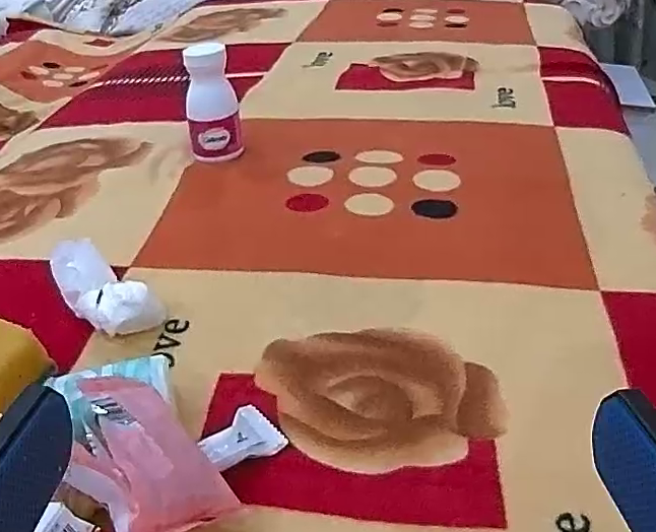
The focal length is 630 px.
closer to camera (pixel (384, 197) vs pixel (142, 523)): pixel (142, 523)
depth offset pixel (642, 40) relative to the blanket at (418, 239) (centimetres): 141.1
pixel (621, 256)-pixel (138, 397) closer to camera: pixel (138, 397)
